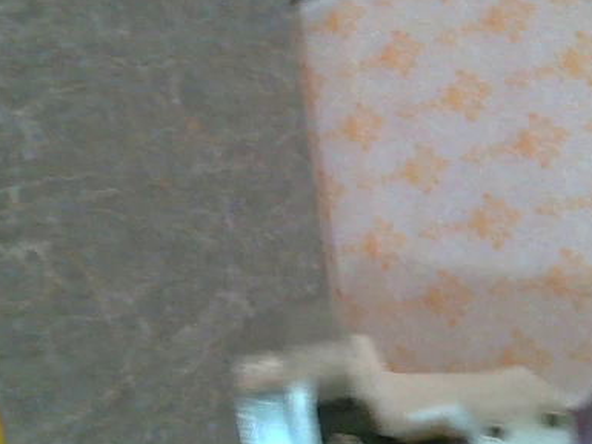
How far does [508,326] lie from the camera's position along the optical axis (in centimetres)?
60.2

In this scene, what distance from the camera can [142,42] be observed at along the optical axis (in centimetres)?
43.0

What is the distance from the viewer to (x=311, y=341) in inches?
4.51

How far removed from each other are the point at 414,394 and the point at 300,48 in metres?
0.704

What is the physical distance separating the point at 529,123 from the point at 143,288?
1.424 ft

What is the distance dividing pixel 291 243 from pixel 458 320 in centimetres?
20.1

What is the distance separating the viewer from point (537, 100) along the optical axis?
0.614 metres

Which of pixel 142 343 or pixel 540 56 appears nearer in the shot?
pixel 142 343

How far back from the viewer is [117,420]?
34.0 centimetres

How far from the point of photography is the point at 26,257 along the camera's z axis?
31.0cm

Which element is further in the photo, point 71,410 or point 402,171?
point 402,171

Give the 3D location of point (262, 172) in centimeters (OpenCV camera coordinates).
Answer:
(-3.0, -4.4, 54.4)

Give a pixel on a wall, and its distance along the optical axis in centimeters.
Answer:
[554, 65], 61.0 centimeters

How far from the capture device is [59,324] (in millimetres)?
318

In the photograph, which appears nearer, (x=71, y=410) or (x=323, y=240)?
(x=71, y=410)

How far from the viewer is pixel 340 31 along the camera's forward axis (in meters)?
0.736

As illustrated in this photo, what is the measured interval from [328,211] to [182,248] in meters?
0.316

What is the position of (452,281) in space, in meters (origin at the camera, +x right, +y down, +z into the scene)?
(0.164, 0.062, 0.634)
